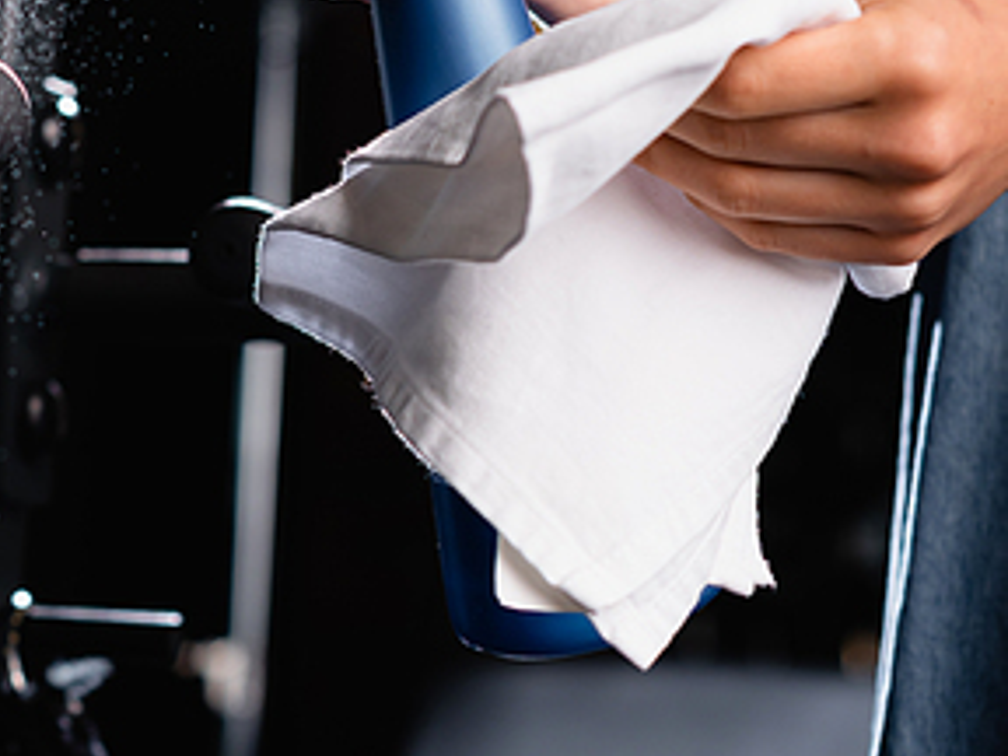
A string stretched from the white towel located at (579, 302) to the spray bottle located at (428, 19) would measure 9.9cm.
